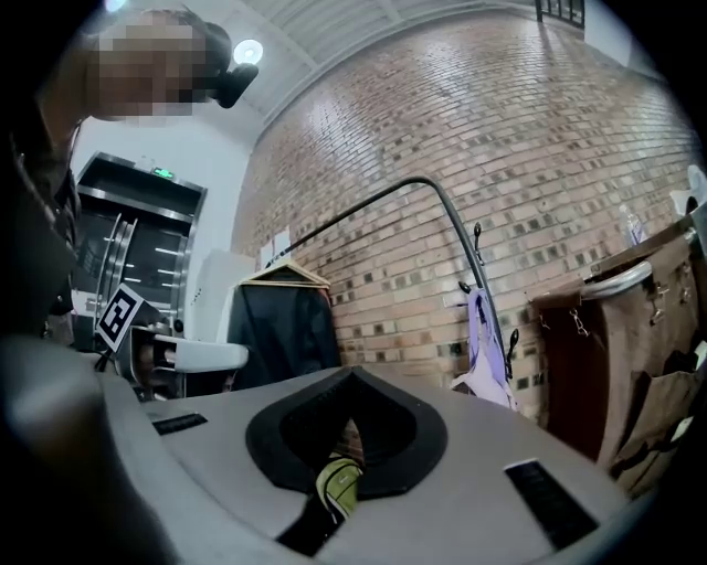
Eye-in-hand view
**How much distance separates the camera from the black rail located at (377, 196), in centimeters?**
58.2 centimetres from the camera.

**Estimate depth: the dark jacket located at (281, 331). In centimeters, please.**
About 68.5 centimetres.

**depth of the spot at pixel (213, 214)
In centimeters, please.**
It's 197.9 centimetres away.

